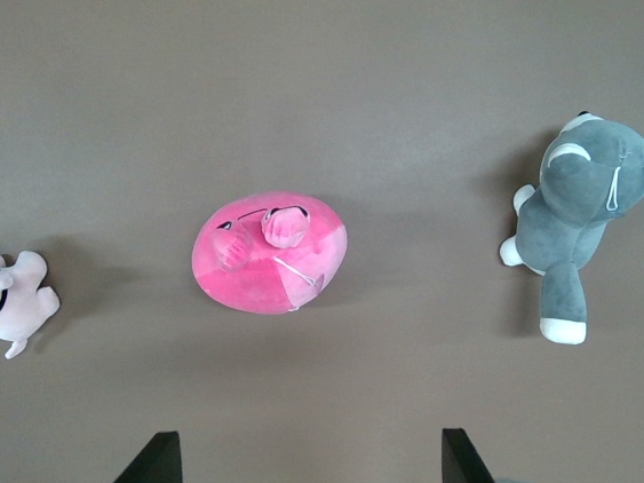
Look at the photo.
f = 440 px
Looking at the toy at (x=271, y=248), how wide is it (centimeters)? The physical width of the toy at (x=271, y=248) comes out to 18.1 cm.
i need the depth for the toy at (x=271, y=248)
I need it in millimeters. In this image, the depth of the toy at (x=271, y=248) is roughly 471 mm.
